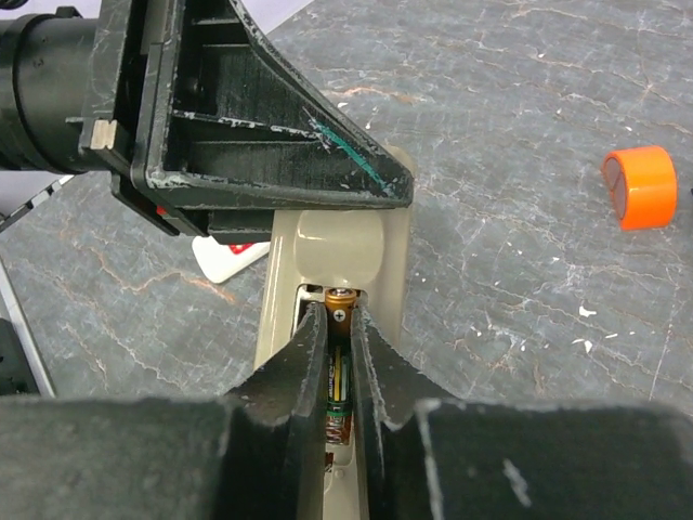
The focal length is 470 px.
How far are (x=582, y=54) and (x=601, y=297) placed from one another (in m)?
0.26

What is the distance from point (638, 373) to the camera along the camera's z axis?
302mm

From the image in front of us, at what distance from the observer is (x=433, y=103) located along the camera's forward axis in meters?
0.47

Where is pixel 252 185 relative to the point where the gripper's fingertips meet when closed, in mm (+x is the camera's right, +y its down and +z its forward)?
(-27, -40, -6)

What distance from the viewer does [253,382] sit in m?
0.09

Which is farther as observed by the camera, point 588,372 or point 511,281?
point 511,281

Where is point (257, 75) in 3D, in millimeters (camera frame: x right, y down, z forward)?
(-31, -64, 162)

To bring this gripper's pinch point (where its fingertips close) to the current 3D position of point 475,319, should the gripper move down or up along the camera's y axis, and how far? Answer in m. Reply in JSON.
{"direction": "down", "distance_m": 0.026}

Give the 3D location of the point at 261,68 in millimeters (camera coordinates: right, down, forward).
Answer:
(-30, -66, 162)

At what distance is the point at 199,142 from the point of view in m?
0.15

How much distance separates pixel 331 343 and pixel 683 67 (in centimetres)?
45.3

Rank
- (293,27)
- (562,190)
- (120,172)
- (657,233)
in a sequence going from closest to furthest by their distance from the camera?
(120,172) → (657,233) → (562,190) → (293,27)

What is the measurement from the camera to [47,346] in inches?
16.85

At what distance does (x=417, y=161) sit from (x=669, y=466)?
16.45 inches

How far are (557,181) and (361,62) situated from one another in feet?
0.86

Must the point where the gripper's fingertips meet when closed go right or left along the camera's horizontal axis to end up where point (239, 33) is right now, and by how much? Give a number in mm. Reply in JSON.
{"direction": "left", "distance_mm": 35}

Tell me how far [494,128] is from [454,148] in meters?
0.04

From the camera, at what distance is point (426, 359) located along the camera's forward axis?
34.0 centimetres

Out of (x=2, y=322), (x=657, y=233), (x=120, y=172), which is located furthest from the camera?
(x=2, y=322)

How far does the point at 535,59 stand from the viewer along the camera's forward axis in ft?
1.52

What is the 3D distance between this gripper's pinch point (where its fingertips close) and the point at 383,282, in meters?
0.02

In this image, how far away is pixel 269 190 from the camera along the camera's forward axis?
0.476 ft

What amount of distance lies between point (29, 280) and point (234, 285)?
235 mm

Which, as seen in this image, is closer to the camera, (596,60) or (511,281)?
(511,281)

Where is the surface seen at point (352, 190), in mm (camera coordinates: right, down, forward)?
(2, -23, 153)

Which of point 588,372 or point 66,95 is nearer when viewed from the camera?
point 66,95

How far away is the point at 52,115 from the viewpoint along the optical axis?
161 mm
